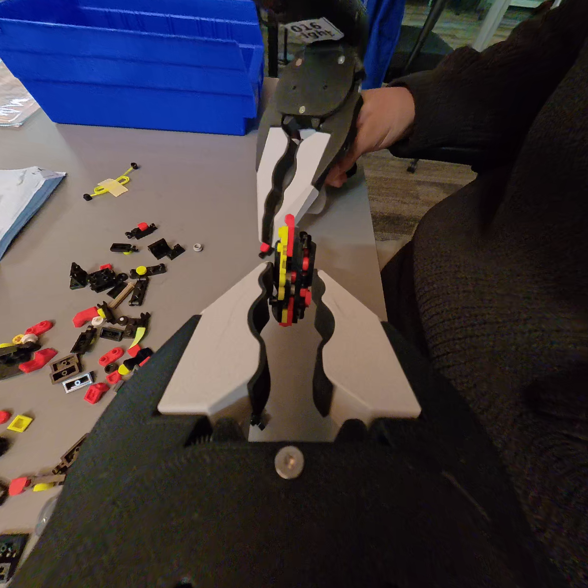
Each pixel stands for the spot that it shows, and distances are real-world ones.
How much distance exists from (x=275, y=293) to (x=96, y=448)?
0.340 ft

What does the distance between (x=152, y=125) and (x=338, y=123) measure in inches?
11.66

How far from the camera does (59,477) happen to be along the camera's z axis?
137 millimetres

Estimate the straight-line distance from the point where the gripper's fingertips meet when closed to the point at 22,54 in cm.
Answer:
41.5

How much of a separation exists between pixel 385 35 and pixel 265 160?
1.39 m

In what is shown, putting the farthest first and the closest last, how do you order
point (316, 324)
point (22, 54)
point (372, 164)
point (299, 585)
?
point (372, 164), point (22, 54), point (316, 324), point (299, 585)

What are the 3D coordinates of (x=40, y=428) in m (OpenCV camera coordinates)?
(-0.159, 0.084, 0.154)

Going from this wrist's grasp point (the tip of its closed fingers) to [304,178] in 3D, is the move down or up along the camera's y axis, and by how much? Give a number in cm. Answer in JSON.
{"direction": "up", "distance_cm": 8.2}

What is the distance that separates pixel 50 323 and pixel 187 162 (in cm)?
23.4

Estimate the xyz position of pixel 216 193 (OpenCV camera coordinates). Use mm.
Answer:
(-90, -117, 287)

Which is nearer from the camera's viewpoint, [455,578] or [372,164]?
[455,578]

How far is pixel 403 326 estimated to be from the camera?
0.21m

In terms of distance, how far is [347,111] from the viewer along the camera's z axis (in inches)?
7.48

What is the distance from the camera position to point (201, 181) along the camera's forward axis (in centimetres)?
29.7

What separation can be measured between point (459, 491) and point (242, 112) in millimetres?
408

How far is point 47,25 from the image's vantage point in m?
0.25

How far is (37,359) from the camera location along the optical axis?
172 mm

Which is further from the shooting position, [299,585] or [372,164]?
[372,164]

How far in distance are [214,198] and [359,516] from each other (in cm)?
29.8

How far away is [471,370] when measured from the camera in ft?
0.50

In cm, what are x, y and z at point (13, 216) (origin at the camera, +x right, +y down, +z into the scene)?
(-26.6, -7.3, 23.3)

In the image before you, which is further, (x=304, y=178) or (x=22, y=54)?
(x=22, y=54)

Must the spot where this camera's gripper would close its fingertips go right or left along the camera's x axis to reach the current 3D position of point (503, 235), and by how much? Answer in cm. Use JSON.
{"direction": "right", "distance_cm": 15.7}

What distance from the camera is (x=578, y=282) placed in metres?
0.14

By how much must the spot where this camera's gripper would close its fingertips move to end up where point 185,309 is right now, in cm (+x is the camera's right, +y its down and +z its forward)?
(-9.0, 2.8, 5.2)

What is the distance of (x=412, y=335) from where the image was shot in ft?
0.64

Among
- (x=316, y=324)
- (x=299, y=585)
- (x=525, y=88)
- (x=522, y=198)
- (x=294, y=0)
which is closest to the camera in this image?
(x=299, y=585)
